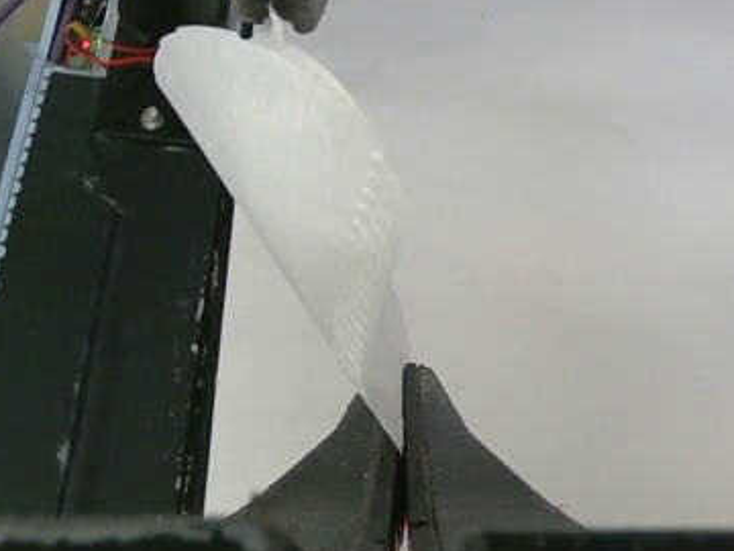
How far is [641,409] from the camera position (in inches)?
18.65

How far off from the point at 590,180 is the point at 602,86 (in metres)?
0.08

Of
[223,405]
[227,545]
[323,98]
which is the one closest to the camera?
[227,545]

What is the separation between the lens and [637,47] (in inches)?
23.42

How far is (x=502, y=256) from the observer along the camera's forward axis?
20.01 inches

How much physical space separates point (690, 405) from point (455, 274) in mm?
165

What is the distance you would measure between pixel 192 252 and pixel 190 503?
14.7cm

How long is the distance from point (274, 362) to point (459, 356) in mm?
110

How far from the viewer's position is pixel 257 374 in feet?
1.51

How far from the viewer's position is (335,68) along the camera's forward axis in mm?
556

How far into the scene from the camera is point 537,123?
21.84 inches

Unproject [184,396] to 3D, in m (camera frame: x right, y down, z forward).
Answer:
(-0.101, 0.068, 0.448)

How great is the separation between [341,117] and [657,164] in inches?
19.44

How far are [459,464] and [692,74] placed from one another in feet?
1.89

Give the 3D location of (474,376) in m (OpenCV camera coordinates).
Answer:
(0.064, 0.060, 0.472)

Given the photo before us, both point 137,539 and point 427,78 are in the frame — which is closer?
point 137,539

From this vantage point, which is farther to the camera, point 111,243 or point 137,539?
point 111,243

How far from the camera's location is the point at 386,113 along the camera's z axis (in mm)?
545

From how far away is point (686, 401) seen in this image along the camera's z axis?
1.571 ft

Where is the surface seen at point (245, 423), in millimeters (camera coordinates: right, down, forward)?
(-67, 82, 448)

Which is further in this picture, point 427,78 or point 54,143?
point 427,78

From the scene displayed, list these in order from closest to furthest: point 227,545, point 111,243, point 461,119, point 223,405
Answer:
point 227,545 → point 223,405 → point 111,243 → point 461,119

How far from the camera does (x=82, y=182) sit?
0.49 m
